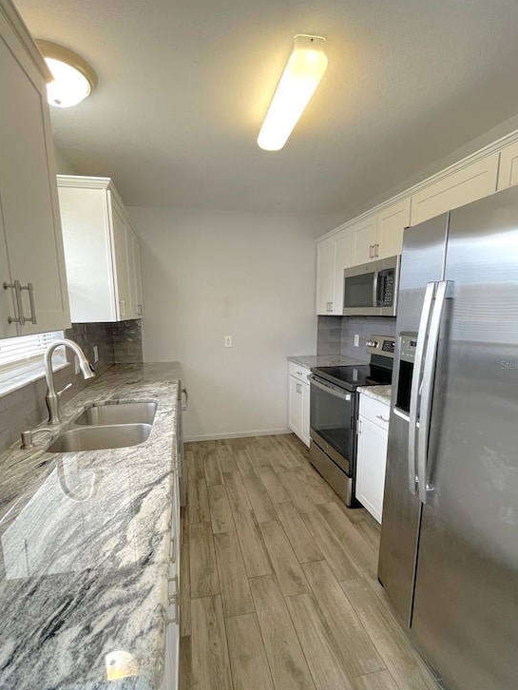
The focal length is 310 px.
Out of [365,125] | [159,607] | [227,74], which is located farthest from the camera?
[365,125]

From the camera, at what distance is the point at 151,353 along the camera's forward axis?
3335mm

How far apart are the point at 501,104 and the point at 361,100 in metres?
0.76

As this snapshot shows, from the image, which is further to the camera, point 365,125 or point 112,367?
point 112,367

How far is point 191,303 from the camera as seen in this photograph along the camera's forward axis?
3393 mm

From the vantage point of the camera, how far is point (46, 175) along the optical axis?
1.15 meters

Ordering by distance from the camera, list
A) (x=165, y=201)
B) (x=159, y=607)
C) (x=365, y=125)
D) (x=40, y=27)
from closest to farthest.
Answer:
1. (x=159, y=607)
2. (x=40, y=27)
3. (x=365, y=125)
4. (x=165, y=201)

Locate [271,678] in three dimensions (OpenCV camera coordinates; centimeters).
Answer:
(5, 137, 120)

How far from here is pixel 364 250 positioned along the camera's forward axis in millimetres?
2697

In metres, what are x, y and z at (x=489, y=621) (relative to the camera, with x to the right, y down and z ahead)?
(0.75, 0.91, 1.01)

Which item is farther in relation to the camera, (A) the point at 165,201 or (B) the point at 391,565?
(A) the point at 165,201

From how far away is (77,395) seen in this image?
6.61ft

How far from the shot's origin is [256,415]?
3664 millimetres

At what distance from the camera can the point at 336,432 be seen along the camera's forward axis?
8.18 ft

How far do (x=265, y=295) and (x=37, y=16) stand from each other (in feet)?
8.68

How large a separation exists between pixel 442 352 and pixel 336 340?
260cm

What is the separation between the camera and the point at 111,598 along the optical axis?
0.56 meters

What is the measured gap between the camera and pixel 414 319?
4.54ft

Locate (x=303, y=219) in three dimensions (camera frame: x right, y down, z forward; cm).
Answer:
(48, -138, 362)

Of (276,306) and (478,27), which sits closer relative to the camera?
(478,27)

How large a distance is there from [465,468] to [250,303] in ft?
8.98

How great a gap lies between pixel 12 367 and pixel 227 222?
259 cm

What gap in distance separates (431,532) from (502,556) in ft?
0.95
